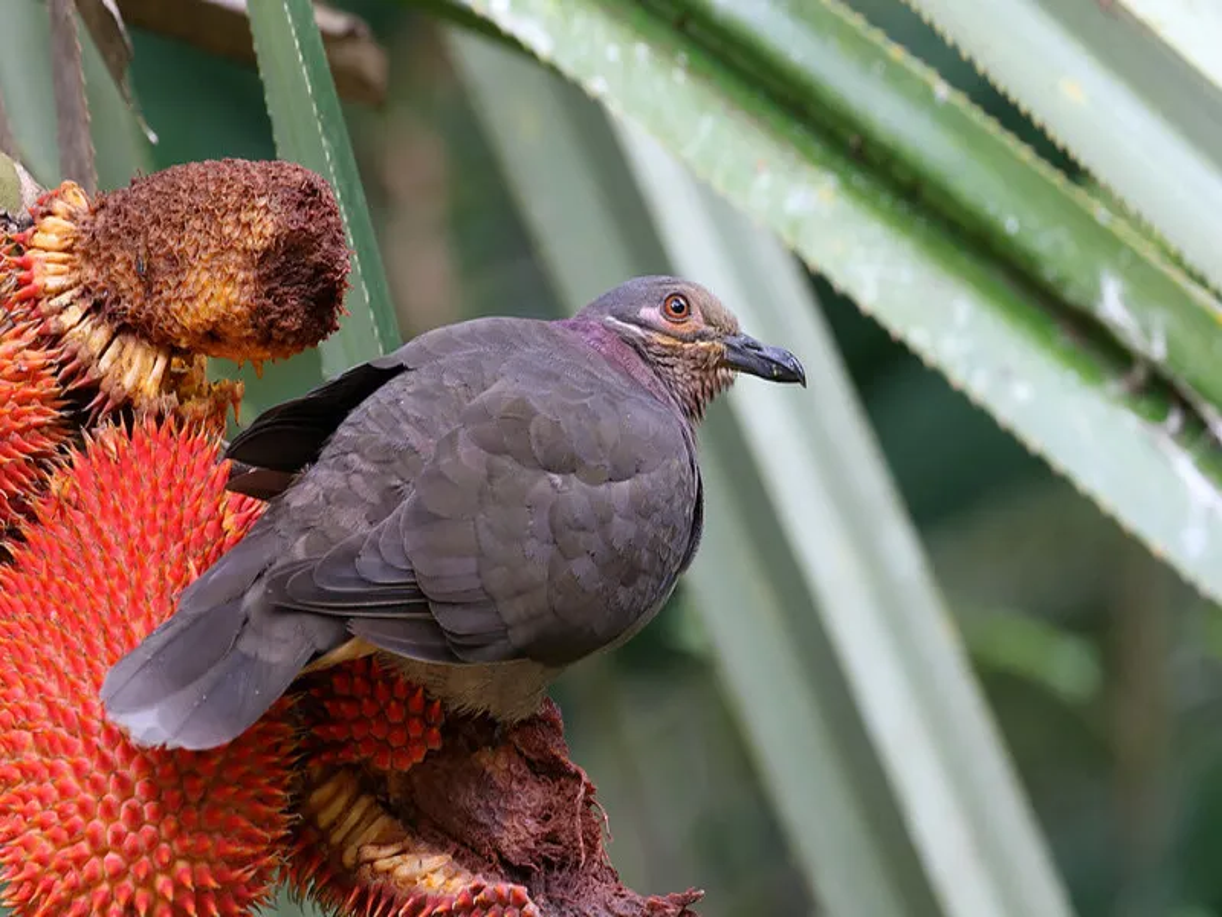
**Question:** open gripper how much for the bird located at [455, 515]?
A. 6.2 cm
B. 10.8 cm
C. 33.1 cm
D. 18.9 cm
**Answer:** B

